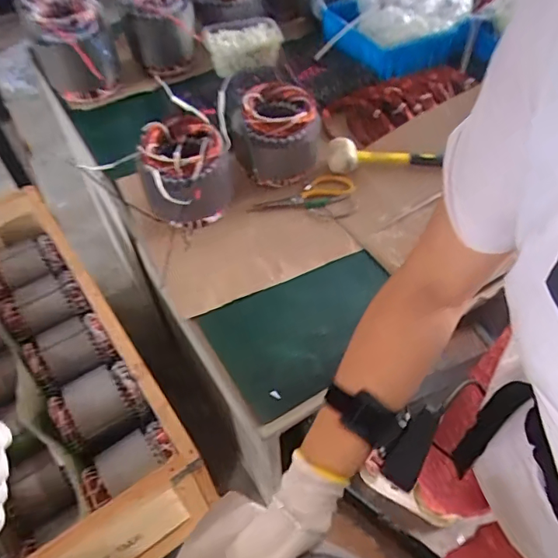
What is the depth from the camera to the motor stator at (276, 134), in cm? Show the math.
Edge pixels: (276, 80), (276, 187)
Actual span parallel to the image plane ≈ 19.3 cm
Span in pixels = 187 − 80 = 107 px
Focal length ≈ 490 px
Depth = focal length × actual span / span in pixels = 490 × 19.3 / 107 = 88.4 cm
